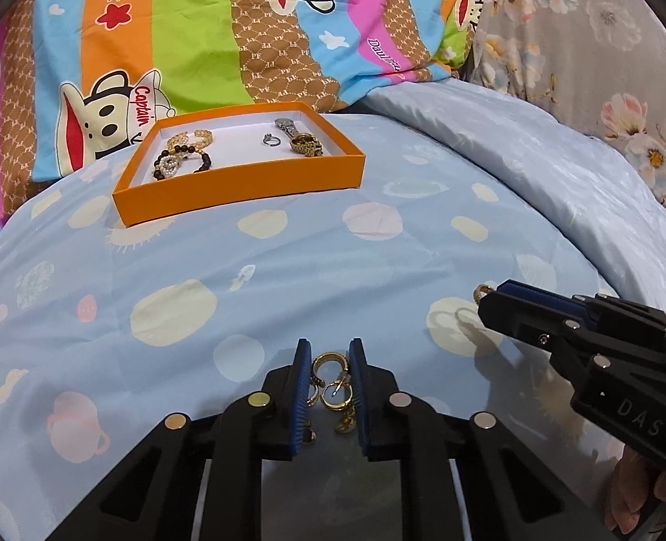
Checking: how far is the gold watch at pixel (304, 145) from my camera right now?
I'd say 26.8 centimeters.
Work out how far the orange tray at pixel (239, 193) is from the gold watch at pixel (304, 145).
About 10.8 centimeters apart.
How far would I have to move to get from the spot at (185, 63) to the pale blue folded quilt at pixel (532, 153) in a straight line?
Estimated: 57.5 centimeters.
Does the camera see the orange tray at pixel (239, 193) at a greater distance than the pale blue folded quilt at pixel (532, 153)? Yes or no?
no
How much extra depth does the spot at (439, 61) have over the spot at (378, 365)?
Looks like 56.4 centimeters.
